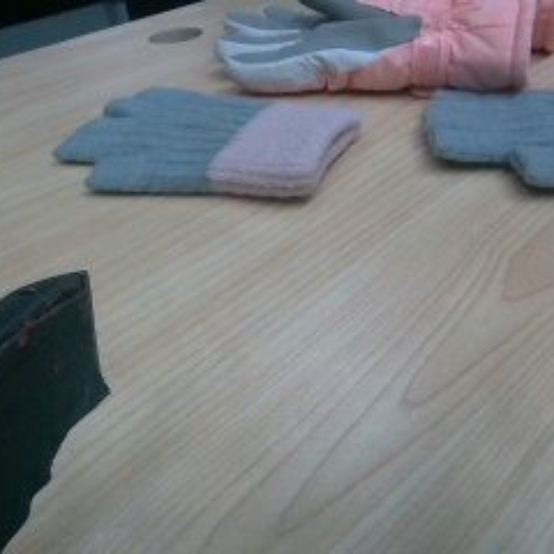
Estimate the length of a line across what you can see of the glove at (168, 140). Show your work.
Physical size ≈ 16.1 cm
Opposite edges: (68, 138), (349, 145)
Size in the image = √((349 - 68)² + (145 - 138)²) = 281 px
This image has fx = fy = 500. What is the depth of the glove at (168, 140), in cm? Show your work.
Depth = focal length × physical size / size in the image = 500 × 16.1 / 281 = 28.6 cm
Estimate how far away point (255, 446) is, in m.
0.140
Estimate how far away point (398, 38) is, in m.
0.297
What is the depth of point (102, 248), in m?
0.216
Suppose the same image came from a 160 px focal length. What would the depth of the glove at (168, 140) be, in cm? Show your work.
Depth = focal length × physical size / size in the image = 160 × 16.1 / 281 = 9.2 cm
